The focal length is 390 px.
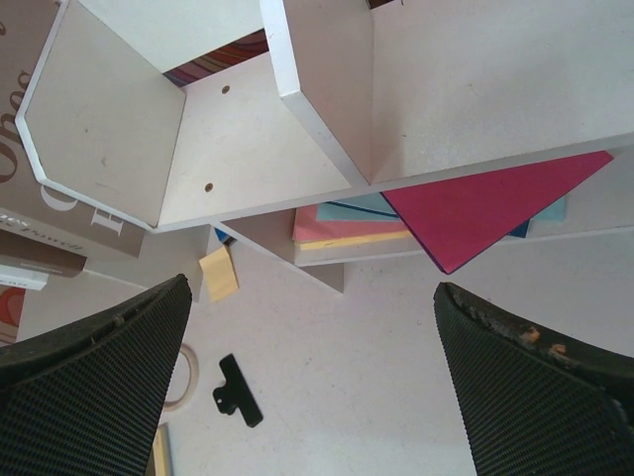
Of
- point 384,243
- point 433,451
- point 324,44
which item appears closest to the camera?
point 324,44

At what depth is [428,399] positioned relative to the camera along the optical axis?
0.412 metres

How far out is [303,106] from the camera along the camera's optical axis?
0.173 metres

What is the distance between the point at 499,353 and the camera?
99 millimetres

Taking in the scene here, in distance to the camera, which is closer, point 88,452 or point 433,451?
point 88,452

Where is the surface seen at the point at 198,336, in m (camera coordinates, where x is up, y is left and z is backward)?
(-0.141, 0.175, -0.584)

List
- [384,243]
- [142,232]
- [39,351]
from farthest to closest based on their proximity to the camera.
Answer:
[384,243], [142,232], [39,351]

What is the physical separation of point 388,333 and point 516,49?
0.320m

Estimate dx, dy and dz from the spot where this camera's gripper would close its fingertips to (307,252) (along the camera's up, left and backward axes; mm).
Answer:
(7, 7, -245)

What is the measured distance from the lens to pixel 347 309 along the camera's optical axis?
0.490 metres

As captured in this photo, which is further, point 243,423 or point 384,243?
point 243,423

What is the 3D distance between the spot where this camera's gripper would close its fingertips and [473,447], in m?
0.073

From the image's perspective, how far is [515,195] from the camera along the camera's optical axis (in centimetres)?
30.8

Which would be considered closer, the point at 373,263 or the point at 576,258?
the point at 576,258

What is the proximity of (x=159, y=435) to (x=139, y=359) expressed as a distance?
0.518 meters

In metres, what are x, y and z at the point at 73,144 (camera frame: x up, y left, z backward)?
(0.068, 0.168, -0.270)

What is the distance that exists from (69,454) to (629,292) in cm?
44.7

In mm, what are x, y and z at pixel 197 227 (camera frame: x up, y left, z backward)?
(23, 189, -624)

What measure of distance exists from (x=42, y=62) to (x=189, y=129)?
11.3cm

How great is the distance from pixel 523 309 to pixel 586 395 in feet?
1.226

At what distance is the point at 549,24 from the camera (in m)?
0.218

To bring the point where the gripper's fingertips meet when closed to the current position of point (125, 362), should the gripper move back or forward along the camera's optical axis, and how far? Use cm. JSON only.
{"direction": "back", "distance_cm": 4.9}

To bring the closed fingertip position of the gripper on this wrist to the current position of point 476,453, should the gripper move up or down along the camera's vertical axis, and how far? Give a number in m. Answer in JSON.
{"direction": "down", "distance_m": 0.044}

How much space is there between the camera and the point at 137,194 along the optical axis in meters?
0.310

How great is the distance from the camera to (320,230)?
38.6cm

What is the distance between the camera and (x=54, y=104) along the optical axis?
0.261 m

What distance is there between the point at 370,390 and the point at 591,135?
0.343 m
